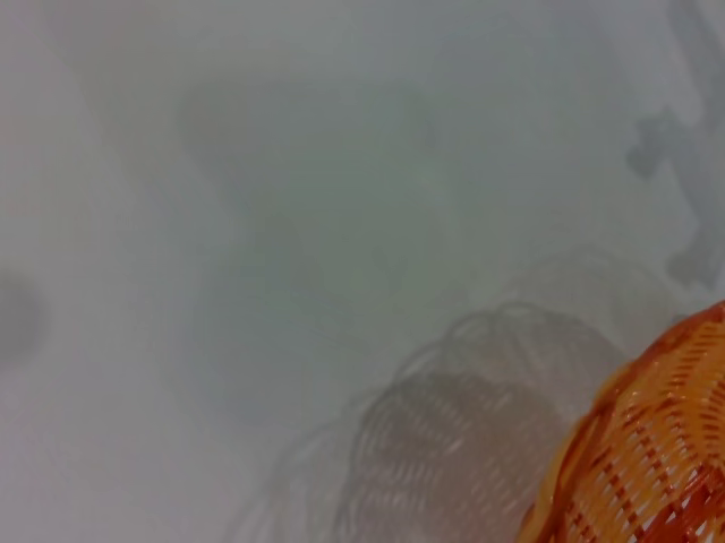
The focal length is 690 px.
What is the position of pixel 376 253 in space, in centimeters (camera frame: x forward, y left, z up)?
(25.6, -0.8, 0.8)

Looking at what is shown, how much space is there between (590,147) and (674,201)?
0.208 feet

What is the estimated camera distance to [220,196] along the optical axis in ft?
0.749

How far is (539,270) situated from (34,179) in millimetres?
201

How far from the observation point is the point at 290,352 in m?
0.225

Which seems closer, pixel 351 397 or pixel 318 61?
pixel 351 397

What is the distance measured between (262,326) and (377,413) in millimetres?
50

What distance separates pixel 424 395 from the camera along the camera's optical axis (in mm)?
248

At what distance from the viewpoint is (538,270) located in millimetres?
300

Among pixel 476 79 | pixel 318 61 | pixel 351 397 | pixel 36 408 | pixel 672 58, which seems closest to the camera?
pixel 36 408

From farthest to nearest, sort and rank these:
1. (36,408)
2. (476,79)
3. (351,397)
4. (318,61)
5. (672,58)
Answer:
(672,58)
(476,79)
(318,61)
(351,397)
(36,408)

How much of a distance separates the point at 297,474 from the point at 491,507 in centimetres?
7.8

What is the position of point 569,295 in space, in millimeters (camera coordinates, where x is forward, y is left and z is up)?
(306, -94, -9)

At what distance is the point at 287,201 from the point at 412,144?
69mm

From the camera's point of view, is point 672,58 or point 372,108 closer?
point 372,108

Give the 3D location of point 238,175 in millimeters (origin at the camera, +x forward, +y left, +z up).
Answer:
(234, 39, 34)

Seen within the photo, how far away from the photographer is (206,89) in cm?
23.8

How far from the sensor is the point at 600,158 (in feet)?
1.139

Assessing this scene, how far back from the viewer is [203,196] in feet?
0.738

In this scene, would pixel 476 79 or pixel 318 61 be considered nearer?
pixel 318 61

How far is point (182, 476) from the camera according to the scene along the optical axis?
195mm

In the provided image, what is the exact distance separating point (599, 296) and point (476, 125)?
0.097 m

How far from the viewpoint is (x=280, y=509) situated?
0.207 meters
